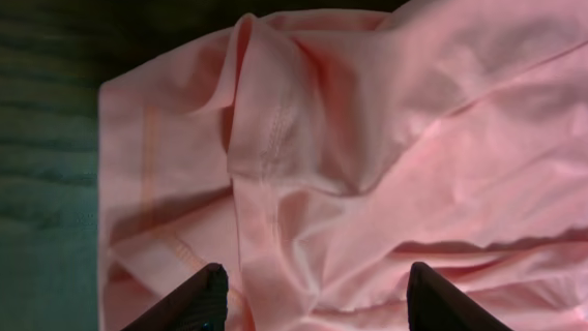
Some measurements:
The spot at (358, 126) sits thirteen centimetres from the camera.
The depth of the spot at (143, 316) is seven centimetres.
Measured from the camera, the spot at (88, 205) is thirteen centimetres away.
Comparing the spot at (282, 42) with the spot at (352, 271), the object at greater depth is the spot at (352, 271).
The range from the camera to the spot at (61, 29) is eleven centimetres.
The distance separating the spot at (265, 72) and the spot at (358, 126) is roughly four centimetres.
The estimated depth of the spot at (265, 72) from the camera is twelve centimetres.
